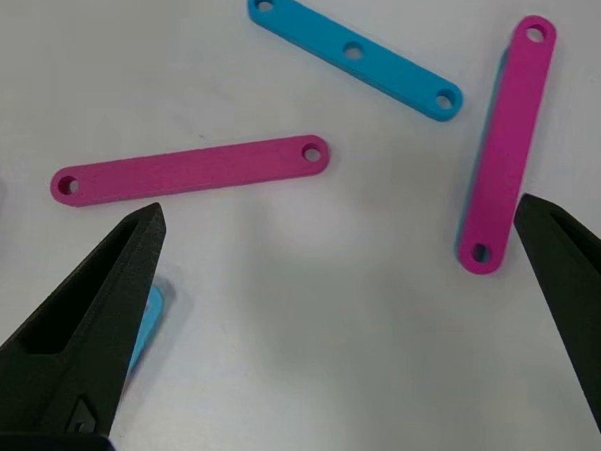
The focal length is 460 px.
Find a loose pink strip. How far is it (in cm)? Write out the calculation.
Location: (189, 170)
Opposite edges: (187, 151), (192, 191)
Span in the image = √((192 - 187)² + (191 - 151)²) = 40 px
Actual span ≈ 1.9 cm
Depth = focal length × actual span / span in the image = 460 × 1.9 / 40 = 21.9 cm
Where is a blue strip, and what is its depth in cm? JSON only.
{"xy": [355, 51], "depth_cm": 22.6}
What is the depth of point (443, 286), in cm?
21.1
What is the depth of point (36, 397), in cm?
7.1
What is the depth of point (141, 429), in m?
0.197
